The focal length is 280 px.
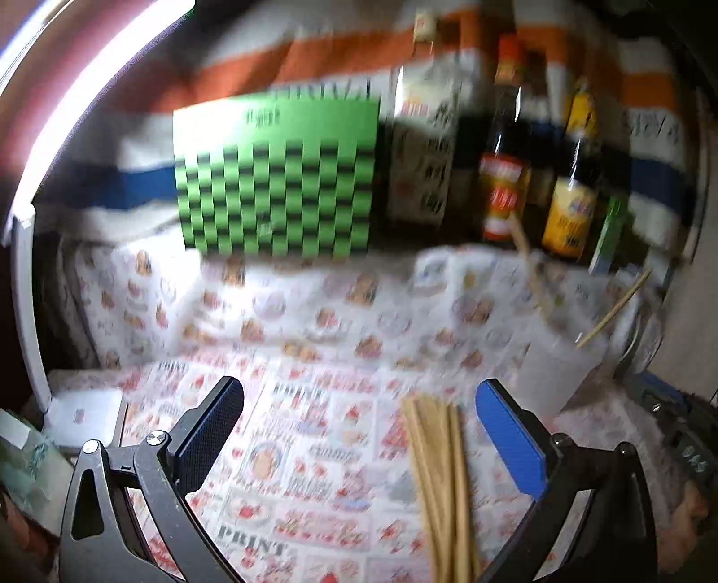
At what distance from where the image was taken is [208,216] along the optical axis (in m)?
0.210

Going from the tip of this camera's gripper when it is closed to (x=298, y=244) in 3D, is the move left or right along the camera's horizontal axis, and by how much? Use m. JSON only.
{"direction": "left", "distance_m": 0.049}

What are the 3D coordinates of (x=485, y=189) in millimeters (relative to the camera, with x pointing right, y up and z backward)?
(137, 117, -255)

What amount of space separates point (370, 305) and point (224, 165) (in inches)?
7.50

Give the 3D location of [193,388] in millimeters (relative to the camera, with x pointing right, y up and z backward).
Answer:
(-181, -99, -255)

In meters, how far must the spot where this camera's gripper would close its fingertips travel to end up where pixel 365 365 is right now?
0.190

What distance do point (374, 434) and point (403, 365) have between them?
0.101m

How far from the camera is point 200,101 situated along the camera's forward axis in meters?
0.212

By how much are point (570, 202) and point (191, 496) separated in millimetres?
473

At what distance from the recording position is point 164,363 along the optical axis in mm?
294

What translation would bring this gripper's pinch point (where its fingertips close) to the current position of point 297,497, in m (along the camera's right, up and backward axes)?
(-0.046, -0.119, -0.039)

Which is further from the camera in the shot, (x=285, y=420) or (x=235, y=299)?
(x=235, y=299)

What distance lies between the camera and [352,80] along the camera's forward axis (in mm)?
265

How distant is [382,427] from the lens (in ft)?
0.792

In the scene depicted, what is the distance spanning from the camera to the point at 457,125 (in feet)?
0.718

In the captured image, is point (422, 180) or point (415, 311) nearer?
point (422, 180)

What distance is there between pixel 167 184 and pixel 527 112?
44.6cm

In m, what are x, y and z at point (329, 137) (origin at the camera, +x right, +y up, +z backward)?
(-0.021, 0.120, -0.179)

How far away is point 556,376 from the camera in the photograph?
221 millimetres

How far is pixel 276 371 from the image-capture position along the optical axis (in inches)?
11.75

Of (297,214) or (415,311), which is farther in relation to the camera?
(415,311)

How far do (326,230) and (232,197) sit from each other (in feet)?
0.282

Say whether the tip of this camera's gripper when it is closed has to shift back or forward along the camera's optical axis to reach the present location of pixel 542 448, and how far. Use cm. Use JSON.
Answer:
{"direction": "back", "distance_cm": 7.0}

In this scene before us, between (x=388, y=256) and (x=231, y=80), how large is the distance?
260 mm

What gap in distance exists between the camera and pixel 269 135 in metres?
0.176
